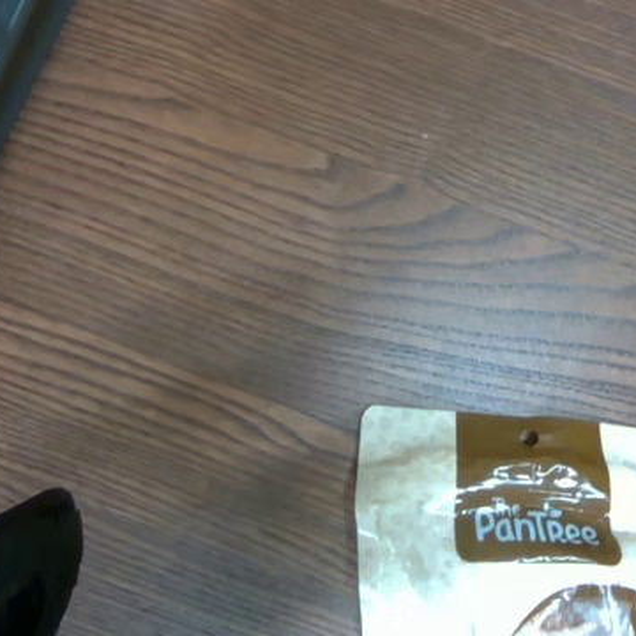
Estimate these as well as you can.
(1) sideways move needed to align with the brown pouch near 522,513 in centimetres?
Solution: 6 cm to the right
(2) How far is the brown pouch near 522,513 beyond where the jaws currently end, along the gripper axis in centimetres?
Solution: 11 cm
